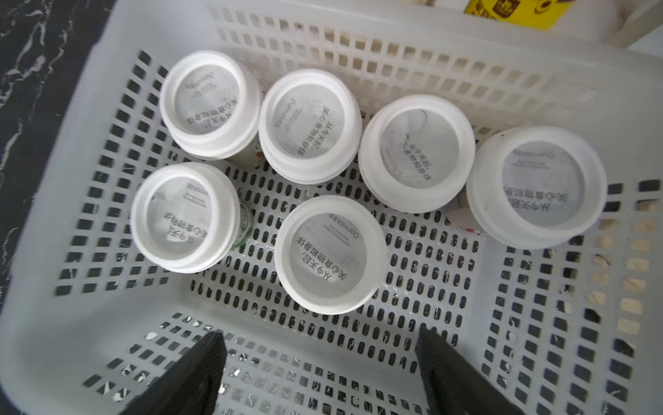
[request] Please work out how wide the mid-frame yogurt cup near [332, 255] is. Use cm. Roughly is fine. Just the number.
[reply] 7
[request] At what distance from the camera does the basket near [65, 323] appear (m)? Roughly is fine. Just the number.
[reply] 0.15
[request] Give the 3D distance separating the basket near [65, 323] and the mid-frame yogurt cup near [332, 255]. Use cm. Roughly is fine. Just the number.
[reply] 18
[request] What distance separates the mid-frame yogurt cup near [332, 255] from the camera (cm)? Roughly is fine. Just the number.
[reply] 15
